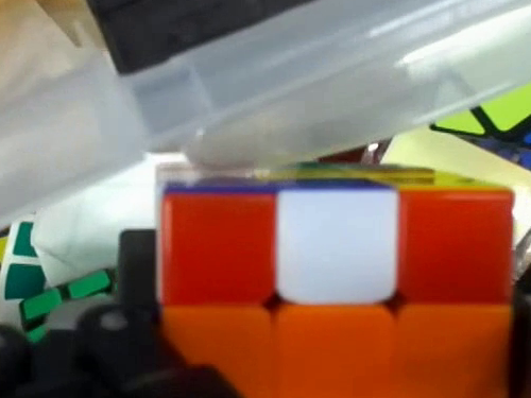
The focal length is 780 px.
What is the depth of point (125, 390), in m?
0.102
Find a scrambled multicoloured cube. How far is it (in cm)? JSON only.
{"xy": [333, 265], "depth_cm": 12.3}
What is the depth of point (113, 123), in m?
0.119
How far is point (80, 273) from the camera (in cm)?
29.7
